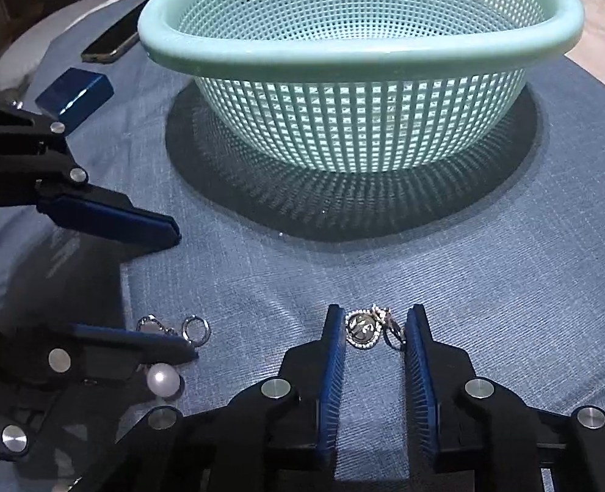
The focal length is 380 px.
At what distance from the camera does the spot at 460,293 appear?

approx. 0.122 m

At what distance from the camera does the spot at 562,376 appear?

approx. 0.098 m

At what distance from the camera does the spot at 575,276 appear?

approx. 0.115 m

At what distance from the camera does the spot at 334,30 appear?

approx. 0.230 m

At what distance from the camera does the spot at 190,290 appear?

approx. 0.139 m

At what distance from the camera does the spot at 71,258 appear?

approx. 0.160 m

